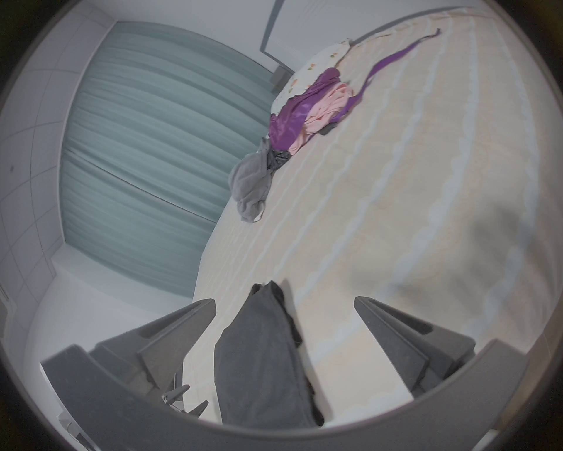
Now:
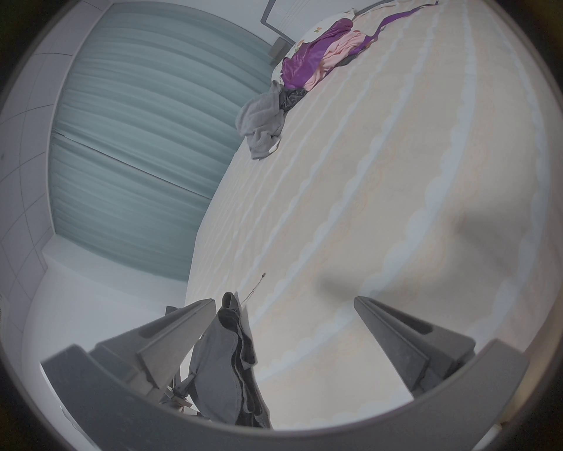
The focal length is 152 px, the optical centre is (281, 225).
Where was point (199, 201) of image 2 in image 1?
[204, 224]
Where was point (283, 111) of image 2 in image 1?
[271, 171]
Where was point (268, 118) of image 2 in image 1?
[255, 182]
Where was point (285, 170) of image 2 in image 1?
[261, 254]
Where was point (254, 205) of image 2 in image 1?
[240, 270]
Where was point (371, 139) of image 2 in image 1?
[309, 274]
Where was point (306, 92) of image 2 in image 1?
[291, 155]
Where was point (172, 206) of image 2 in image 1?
[178, 228]
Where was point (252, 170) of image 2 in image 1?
[243, 229]
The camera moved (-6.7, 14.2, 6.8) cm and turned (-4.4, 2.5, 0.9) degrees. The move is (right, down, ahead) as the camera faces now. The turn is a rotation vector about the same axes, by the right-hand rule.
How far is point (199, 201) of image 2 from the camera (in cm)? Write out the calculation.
Match in image 1: (204, 224)
Lens distortion: too large to triangulate
Depth by eye: about 157.9 cm
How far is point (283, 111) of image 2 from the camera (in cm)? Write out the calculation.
Match in image 1: (271, 171)
Lens distortion: too large to triangulate
Depth by eye: about 41.6 cm
